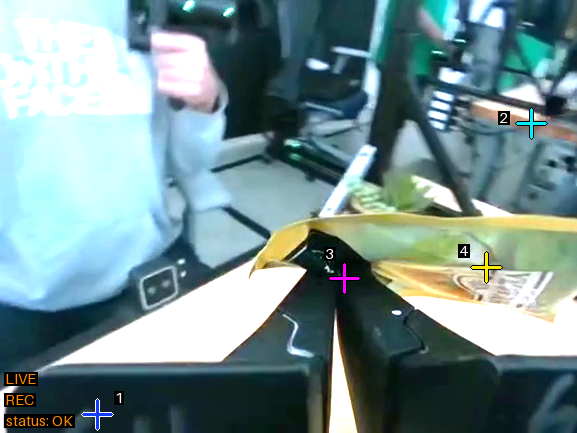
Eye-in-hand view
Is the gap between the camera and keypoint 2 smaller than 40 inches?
no
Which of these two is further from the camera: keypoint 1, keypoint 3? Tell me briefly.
Keypoint 3 is the farther one.
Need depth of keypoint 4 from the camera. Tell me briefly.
It's 4.0 inches away.
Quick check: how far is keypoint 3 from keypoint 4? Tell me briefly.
Approximately 1.6 inches.
